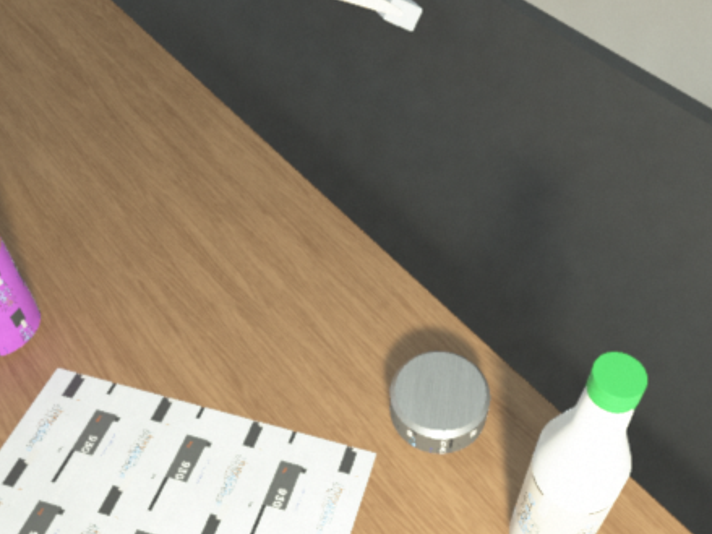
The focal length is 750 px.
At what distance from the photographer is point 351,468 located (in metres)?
0.622

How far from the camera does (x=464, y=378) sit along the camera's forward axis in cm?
63.5

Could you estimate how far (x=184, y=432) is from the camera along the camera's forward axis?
0.648 m

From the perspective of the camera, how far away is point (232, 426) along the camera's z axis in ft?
2.135

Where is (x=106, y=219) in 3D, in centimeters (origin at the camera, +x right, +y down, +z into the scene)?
(-26.3, -5.0, 81.5)

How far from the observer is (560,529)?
49.9cm

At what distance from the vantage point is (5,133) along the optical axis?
909 millimetres

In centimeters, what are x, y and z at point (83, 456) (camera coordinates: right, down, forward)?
(-22.2, 15.6, 63.6)

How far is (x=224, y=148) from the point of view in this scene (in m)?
0.889

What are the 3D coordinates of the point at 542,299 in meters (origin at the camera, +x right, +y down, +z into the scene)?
(0.224, 0.039, 0.884)

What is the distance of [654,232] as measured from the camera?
2.242ft

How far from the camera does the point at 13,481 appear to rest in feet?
2.047
